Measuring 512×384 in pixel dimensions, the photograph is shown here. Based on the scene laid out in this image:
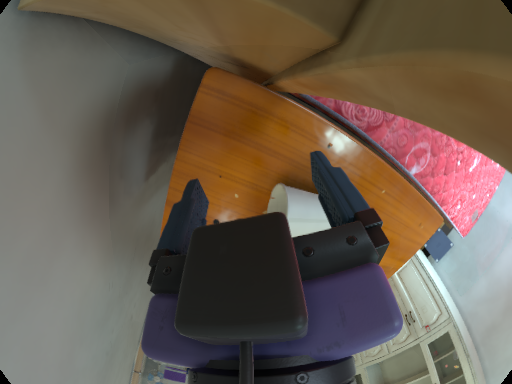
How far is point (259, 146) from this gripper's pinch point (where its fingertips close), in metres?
0.075

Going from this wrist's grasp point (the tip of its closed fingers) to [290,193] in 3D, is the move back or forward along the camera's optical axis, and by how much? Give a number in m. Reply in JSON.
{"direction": "forward", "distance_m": 0.049}

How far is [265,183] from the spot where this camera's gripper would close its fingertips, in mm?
89

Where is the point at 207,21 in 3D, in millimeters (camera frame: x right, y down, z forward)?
(-24, -86, 65)

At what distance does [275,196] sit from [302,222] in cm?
6.6

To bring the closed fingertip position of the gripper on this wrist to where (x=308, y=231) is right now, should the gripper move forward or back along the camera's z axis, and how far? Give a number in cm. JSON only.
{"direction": "forward", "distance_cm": 5.2}

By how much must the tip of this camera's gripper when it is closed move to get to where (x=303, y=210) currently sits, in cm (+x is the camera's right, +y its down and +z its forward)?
(5.3, 3.2, 4.5)

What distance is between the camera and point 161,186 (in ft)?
2.241

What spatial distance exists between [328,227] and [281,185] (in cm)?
7.9

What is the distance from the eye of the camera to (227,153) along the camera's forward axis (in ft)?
0.731

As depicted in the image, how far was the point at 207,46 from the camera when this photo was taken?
14.7 cm

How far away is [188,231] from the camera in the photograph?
0.118 meters

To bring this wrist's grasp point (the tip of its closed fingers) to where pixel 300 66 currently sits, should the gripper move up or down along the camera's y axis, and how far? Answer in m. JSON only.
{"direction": "up", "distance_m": 0.054}

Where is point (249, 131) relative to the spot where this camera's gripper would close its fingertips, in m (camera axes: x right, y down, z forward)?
(-0.007, -0.059, 0.051)

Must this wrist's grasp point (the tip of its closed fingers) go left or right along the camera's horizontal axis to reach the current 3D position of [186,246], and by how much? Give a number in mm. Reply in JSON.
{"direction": "left", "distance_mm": 44}

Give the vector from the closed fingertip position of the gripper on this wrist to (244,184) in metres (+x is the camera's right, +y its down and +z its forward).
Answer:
(-0.015, 0.002, 0.088)

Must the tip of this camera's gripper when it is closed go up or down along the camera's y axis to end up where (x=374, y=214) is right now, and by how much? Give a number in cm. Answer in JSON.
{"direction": "down", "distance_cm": 2.3}

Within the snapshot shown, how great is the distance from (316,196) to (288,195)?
1.79 inches

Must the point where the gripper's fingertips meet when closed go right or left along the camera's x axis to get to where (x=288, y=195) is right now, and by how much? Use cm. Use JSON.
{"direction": "right", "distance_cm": 3.5}

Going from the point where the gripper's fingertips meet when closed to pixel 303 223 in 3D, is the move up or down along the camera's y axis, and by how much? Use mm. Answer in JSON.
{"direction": "down", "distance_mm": 47}
